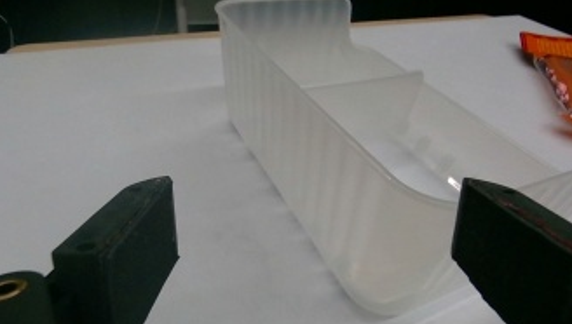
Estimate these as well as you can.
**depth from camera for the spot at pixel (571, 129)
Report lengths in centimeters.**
37.2 centimeters

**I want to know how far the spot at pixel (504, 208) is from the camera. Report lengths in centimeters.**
8.1 centimeters

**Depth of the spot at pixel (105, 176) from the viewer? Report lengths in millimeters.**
255 millimeters

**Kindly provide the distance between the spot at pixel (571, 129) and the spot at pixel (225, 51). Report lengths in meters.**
0.339 meters

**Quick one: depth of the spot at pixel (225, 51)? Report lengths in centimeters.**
27.4 centimeters

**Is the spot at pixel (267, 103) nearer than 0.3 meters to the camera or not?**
yes

